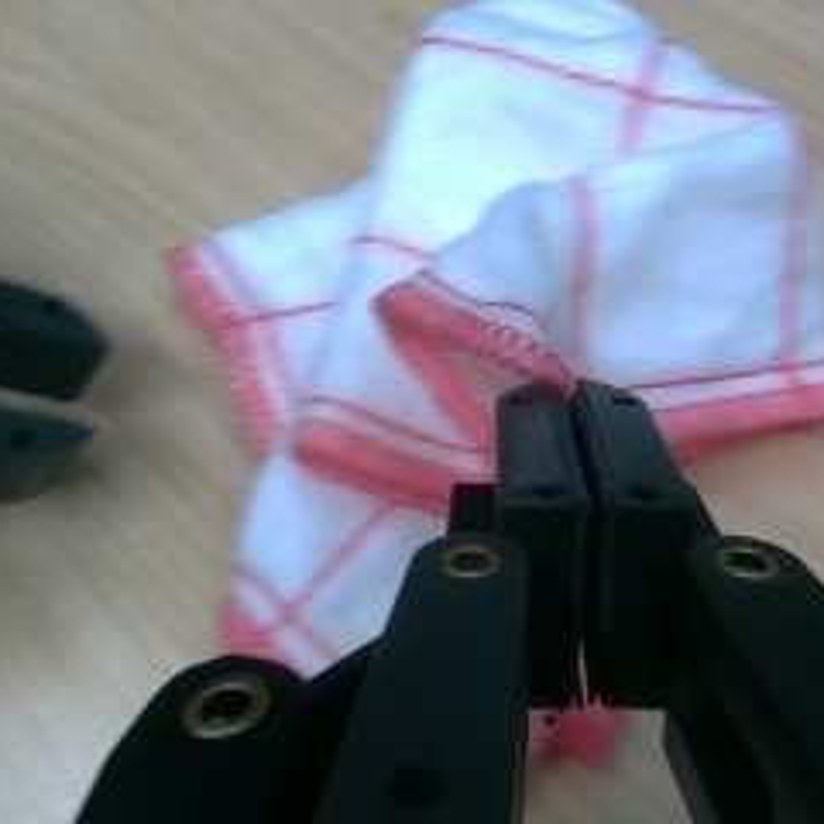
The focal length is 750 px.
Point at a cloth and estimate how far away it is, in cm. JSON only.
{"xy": [578, 231], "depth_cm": 14.3}
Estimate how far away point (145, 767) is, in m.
0.053
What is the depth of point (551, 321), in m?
0.133
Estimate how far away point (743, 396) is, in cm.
15.9
